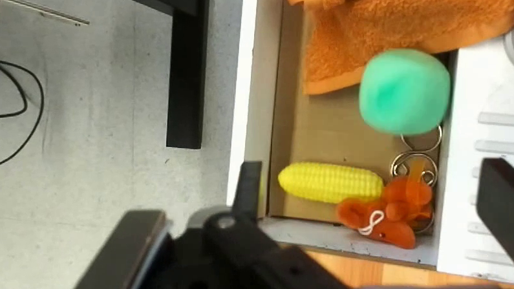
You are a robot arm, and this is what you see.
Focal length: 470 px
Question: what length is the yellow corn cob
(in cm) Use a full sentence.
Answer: The physical length of the yellow corn cob comes to roughly 8.6 centimeters.

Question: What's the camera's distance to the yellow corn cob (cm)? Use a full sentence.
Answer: The yellow corn cob is at a depth of 38.4 centimeters.

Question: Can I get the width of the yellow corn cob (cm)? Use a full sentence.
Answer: In reality, the yellow corn cob is 3.2 centimeters wide.

